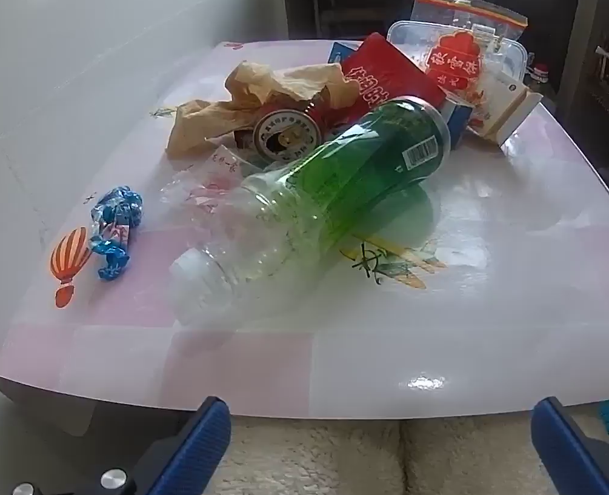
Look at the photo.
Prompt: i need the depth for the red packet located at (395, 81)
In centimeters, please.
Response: 34.7 centimeters

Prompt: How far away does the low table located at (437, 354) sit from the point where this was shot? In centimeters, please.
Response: 19.6 centimeters

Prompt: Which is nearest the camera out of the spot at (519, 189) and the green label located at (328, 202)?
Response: the green label located at (328, 202)

